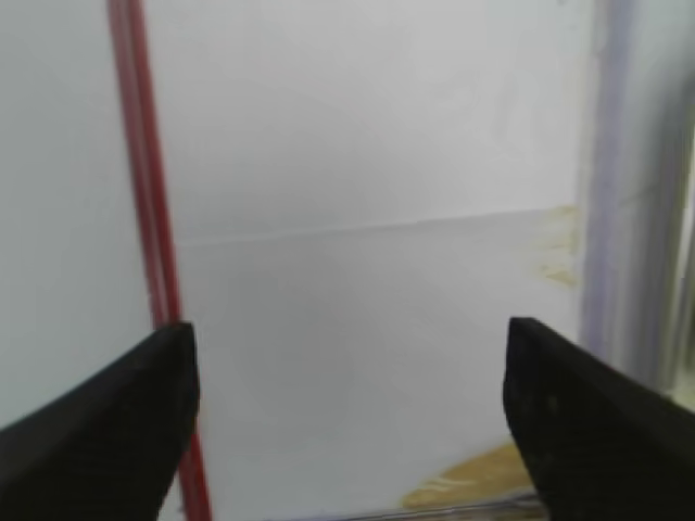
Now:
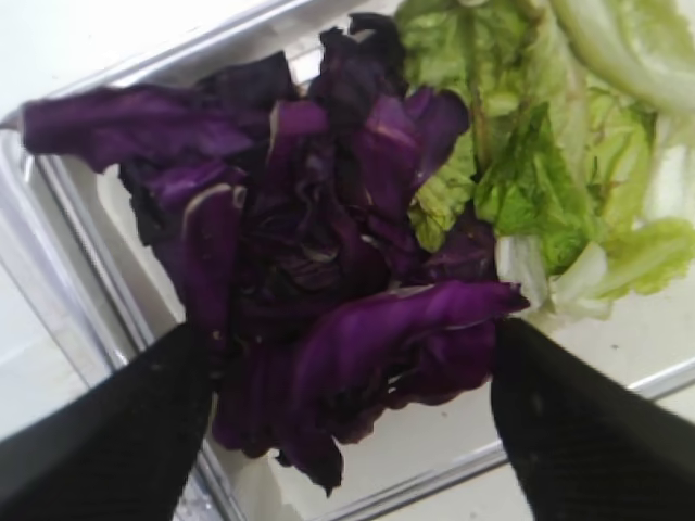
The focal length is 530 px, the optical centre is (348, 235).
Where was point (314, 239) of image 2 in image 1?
out of view
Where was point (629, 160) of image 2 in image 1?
out of view
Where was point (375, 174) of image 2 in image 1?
out of view
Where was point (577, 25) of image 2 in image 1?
out of view
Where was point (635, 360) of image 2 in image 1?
out of view
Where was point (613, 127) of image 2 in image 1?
out of view
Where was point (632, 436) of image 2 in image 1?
on the gripper
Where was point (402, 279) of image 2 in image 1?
out of view
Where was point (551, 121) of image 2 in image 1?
out of view
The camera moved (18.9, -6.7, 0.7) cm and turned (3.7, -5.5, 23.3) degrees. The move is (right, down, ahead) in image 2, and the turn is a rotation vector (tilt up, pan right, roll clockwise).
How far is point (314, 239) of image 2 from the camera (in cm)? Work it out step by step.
Same point in image 1: out of view, so can't triangulate
Estimated depth: about 16.3 cm
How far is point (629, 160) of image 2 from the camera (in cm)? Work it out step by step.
Same point in image 1: out of view, so can't triangulate
Estimated depth: about 16.6 cm
